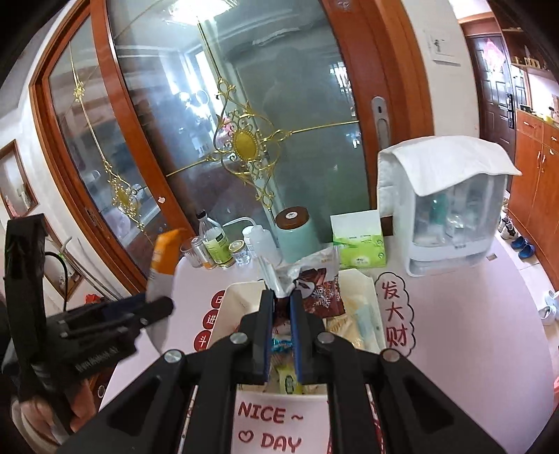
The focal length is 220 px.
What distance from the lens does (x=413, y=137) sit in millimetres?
379

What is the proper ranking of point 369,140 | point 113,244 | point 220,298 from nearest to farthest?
point 369,140 → point 220,298 → point 113,244

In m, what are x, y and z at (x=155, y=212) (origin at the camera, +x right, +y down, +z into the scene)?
(-0.507, -0.112, 0.759)

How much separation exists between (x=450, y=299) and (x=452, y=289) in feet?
0.10

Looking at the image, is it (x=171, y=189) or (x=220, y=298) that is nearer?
(x=220, y=298)

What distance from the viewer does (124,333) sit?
0.10m

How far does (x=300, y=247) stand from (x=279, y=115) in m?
0.33

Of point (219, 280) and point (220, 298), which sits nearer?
point (220, 298)

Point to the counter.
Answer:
(464,331)

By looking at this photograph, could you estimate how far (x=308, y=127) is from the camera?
0.46m

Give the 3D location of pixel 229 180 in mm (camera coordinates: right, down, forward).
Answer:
(-147, -170, 582)

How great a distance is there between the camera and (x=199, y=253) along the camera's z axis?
65.0 centimetres

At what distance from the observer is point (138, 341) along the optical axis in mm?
495

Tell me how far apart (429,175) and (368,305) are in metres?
0.25

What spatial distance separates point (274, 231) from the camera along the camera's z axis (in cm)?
65.1

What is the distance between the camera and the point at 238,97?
16.84 inches

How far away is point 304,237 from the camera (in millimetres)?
517

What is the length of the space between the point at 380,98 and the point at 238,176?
420 mm
